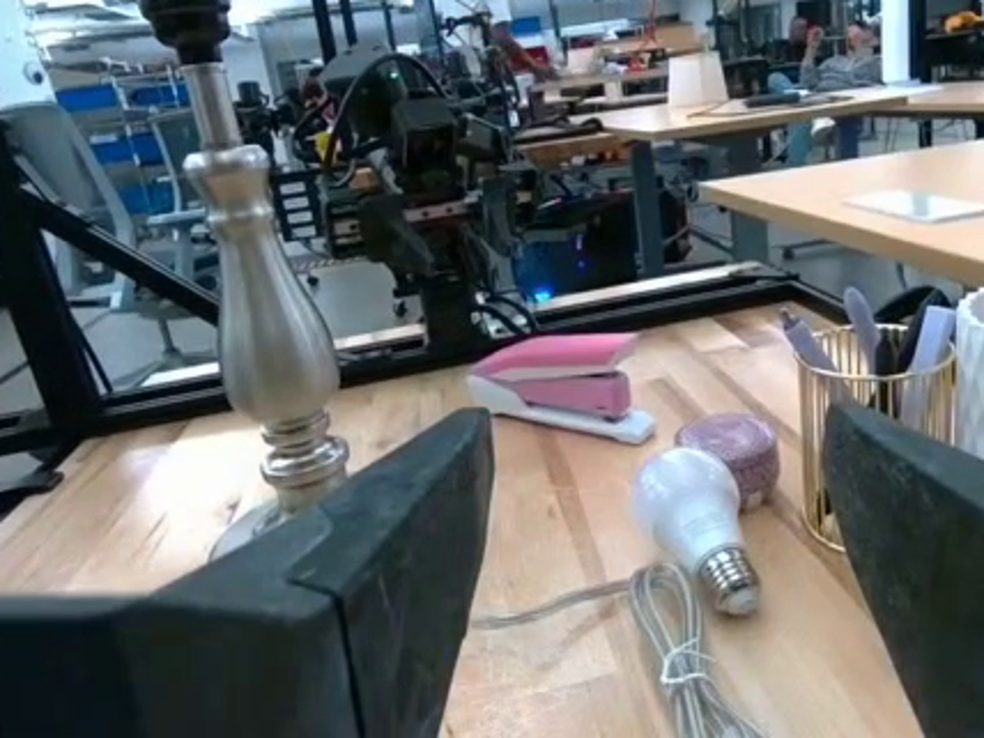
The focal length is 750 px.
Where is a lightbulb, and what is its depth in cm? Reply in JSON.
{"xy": [686, 497], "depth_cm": 38.1}
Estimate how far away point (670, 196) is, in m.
3.527
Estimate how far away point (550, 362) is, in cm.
55.6
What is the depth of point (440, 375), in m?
0.733
